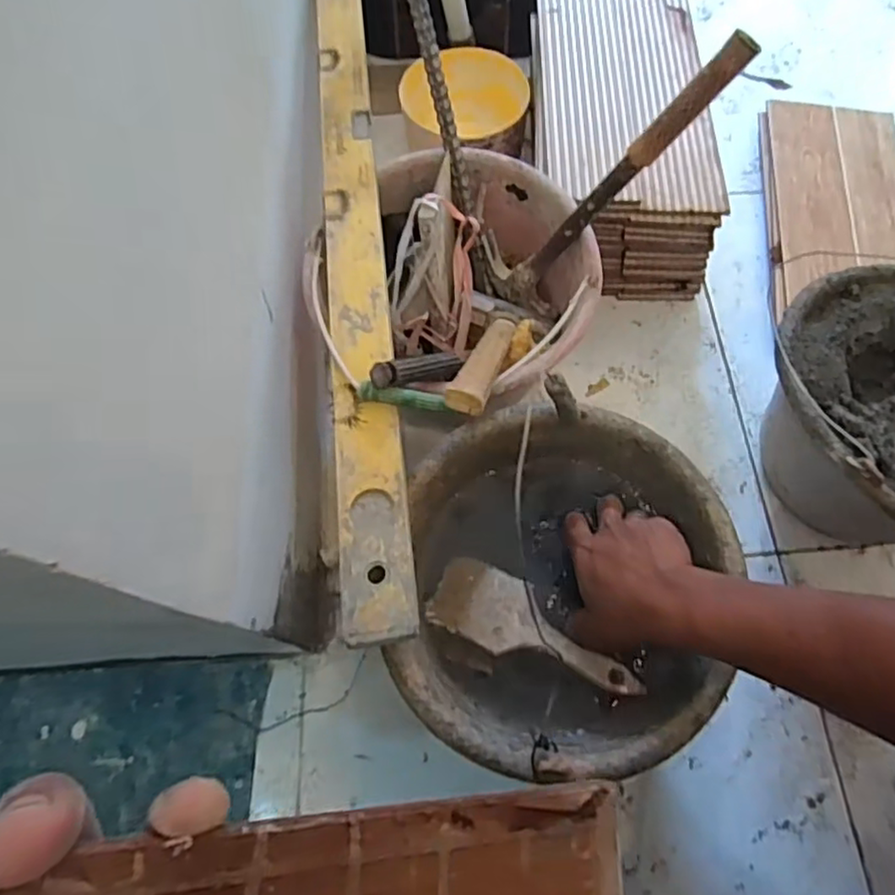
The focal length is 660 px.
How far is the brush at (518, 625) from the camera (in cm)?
54.4
